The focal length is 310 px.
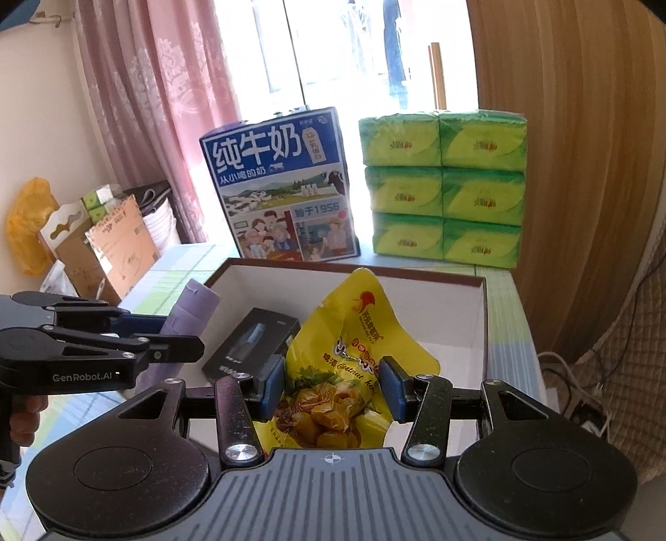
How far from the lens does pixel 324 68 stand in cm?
148.0

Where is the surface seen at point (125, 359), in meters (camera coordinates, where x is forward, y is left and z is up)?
(0.132, 0.106, -0.037)

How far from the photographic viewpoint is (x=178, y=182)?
1489 millimetres

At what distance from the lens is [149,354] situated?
0.162 m

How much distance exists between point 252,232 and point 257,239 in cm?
1.8

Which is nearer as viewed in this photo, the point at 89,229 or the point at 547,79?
the point at 547,79

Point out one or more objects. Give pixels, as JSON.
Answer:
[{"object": "yellow bag", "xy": [29, 225]}]

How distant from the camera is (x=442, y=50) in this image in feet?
1.995

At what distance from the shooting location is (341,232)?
558 millimetres

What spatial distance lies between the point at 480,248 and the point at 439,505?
1.655ft

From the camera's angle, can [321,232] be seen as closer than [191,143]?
Yes

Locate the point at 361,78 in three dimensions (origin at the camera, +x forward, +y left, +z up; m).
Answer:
(1.624, -0.181, 1.301)

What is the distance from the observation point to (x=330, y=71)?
1.525 meters

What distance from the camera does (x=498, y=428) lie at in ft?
0.198

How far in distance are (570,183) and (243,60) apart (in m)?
1.425

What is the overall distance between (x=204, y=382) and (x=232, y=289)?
143mm

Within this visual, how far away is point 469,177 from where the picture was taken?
422mm

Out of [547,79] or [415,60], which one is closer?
[547,79]
